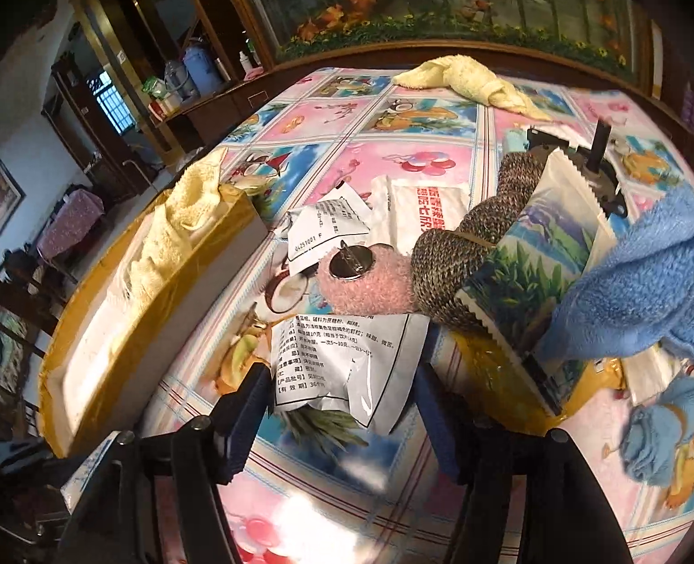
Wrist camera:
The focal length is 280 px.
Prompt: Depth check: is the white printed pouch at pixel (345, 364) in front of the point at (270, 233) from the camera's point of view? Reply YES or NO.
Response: YES

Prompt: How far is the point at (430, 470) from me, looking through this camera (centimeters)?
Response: Approx. 9.7cm

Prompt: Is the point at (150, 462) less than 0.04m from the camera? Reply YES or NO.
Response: NO

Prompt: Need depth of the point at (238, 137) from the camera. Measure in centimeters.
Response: Approx. 36.1cm

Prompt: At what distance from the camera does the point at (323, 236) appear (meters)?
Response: Approx. 0.158m

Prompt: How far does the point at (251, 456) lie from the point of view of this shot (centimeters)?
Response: Approx. 11.8cm

